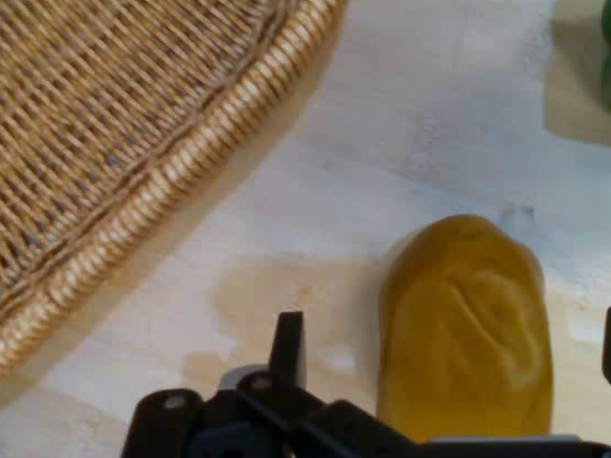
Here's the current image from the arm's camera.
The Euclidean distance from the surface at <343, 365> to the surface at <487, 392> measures 8 centimetres.
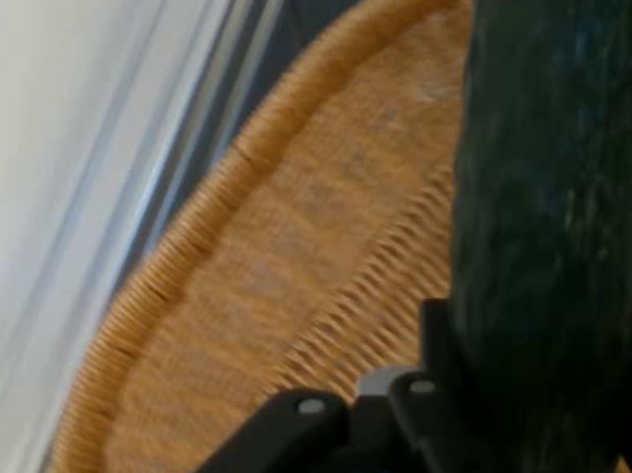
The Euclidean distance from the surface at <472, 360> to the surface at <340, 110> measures 25 centimetres.
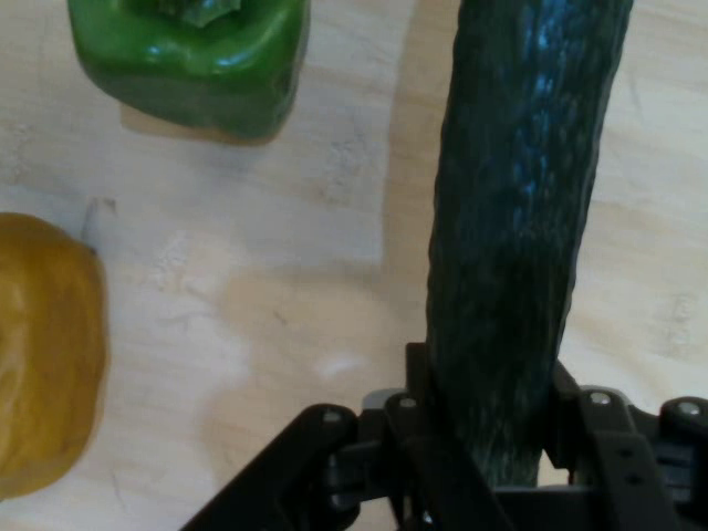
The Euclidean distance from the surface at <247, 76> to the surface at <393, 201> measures 8 centimetres.
